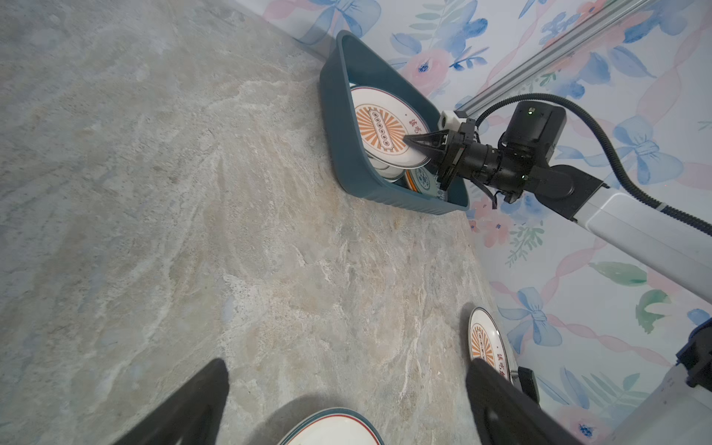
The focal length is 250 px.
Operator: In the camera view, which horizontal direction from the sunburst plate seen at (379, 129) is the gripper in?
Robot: left
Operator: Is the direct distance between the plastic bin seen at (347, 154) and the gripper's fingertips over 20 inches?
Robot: no
